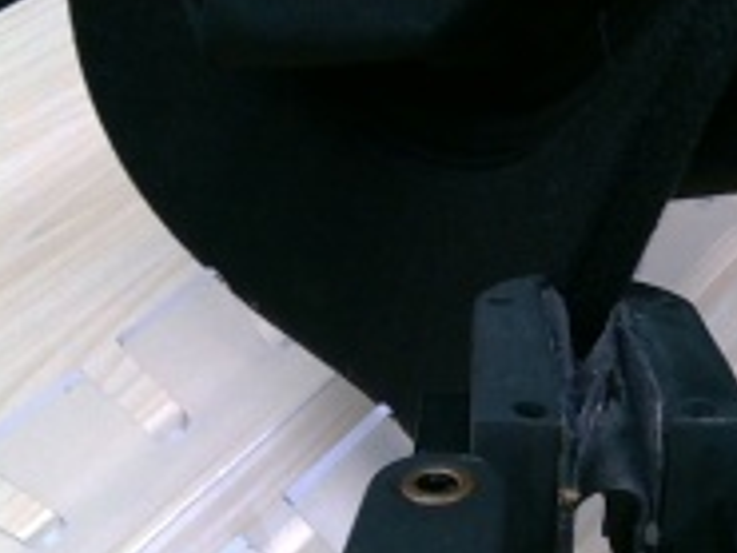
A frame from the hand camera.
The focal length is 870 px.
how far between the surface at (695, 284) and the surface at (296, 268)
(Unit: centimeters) Just about 14.2cm.
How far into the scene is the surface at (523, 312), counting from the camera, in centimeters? 10.3cm or so.
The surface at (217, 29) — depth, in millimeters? It's roughly 179mm from the lens.
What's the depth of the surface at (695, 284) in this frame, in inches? Looks like 10.7in.
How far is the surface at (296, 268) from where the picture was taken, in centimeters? The surface at (296, 268) sits about 20.1cm away.
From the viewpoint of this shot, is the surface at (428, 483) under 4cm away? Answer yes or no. no
